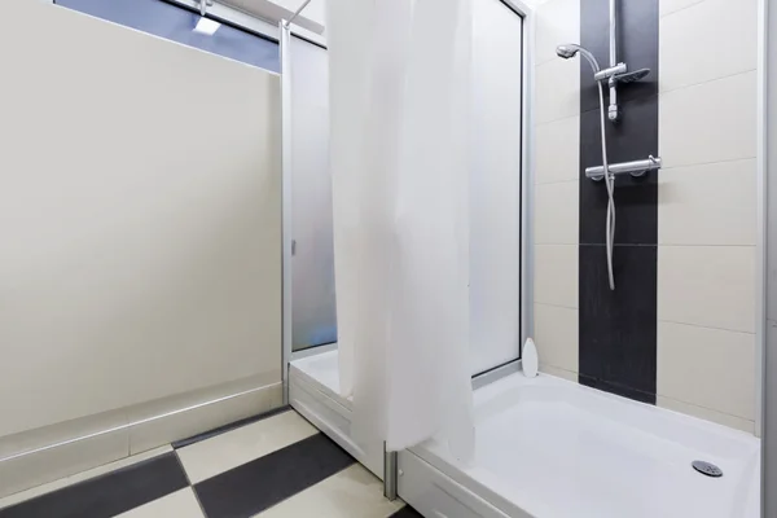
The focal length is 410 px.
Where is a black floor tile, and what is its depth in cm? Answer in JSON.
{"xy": [228, 427], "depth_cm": 183.8}
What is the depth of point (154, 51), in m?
1.656
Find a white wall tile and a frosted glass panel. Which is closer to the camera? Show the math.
White wall tile: at (707, 368), depth ≈ 160.5 cm
Frosted glass panel: at (310, 197), depth ≈ 215.2 cm
Comparison: 160.5 < 215.2
Closer to the camera: white wall tile
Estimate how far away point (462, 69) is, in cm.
133.3
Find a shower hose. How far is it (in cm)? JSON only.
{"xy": [609, 193], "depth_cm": 175.9}
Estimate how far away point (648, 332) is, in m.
1.758
